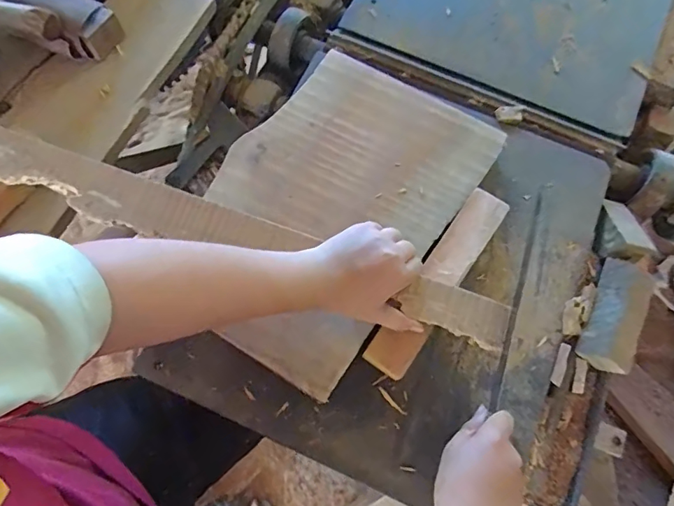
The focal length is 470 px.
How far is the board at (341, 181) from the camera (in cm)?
51.7
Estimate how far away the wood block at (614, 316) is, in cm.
50.6
